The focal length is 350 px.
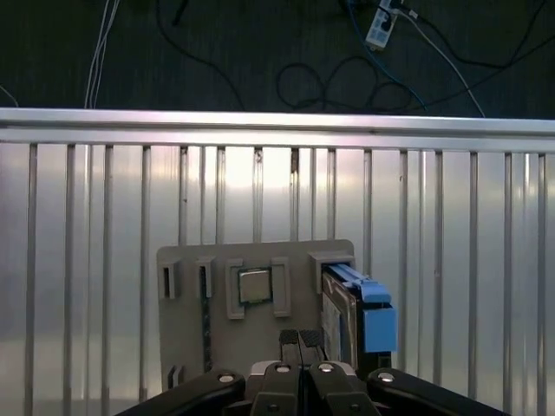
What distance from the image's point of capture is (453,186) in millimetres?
379

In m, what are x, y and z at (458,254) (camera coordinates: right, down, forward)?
(0.202, 0.046, 0.378)

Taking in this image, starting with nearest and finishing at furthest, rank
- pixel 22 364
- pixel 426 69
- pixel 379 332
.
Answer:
pixel 379 332
pixel 22 364
pixel 426 69

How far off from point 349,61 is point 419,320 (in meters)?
1.08

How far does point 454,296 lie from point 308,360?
0.31 meters

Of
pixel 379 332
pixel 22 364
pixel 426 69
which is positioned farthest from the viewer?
pixel 426 69

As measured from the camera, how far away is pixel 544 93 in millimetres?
1257

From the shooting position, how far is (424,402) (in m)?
0.10

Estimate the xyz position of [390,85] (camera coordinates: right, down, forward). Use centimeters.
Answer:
(41.1, -45.9, 122.8)

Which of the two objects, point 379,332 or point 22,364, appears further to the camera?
point 22,364

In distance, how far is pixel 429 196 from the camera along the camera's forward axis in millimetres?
378

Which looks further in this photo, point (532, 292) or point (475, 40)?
point (475, 40)

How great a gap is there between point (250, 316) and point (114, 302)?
146 millimetres

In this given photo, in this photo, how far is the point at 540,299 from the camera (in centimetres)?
38.0

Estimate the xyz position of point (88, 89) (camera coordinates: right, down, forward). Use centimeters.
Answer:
(-65.9, -43.5, 119.8)

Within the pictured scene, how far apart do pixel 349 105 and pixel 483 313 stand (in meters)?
0.98

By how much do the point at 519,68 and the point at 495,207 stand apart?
47.78 inches

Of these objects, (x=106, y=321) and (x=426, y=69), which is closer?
(x=106, y=321)

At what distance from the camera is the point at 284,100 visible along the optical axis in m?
1.21

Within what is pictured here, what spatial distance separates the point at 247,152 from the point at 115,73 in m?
1.07

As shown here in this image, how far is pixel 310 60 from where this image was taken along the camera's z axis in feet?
4.00

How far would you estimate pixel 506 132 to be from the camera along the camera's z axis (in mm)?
381

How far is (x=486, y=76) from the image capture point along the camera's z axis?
1247 mm
